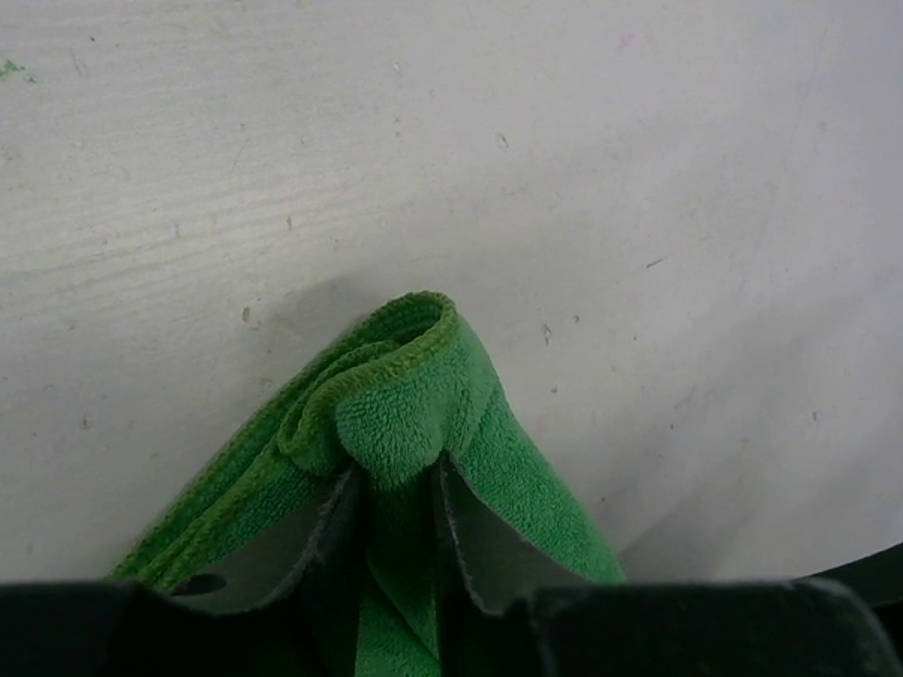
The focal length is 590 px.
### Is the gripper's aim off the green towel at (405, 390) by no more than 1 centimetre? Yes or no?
no

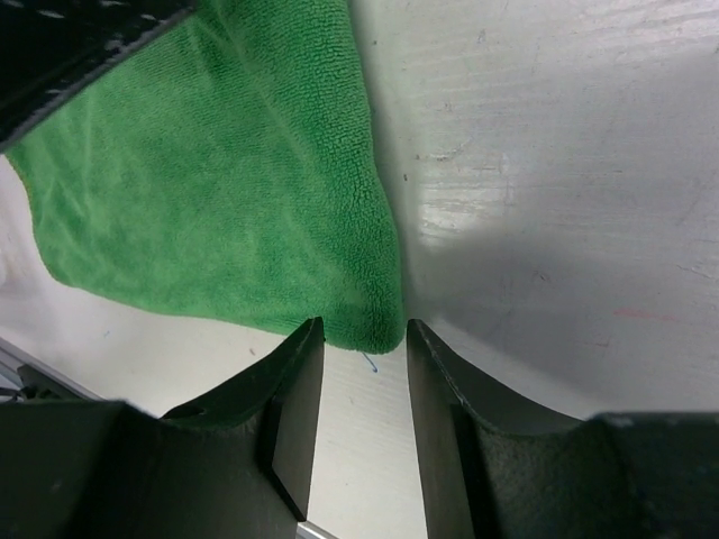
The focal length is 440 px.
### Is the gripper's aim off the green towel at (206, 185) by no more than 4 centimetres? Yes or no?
no

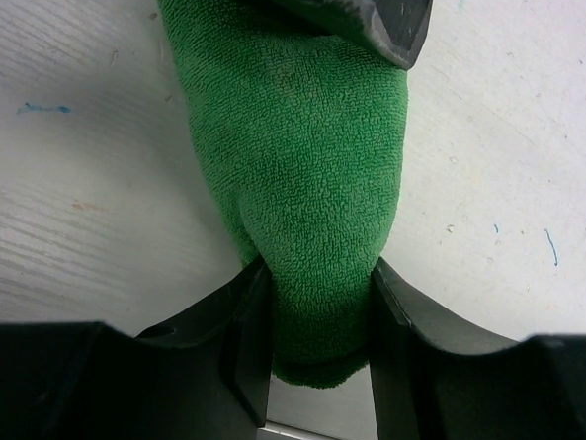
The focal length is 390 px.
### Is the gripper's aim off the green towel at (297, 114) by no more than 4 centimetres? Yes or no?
no

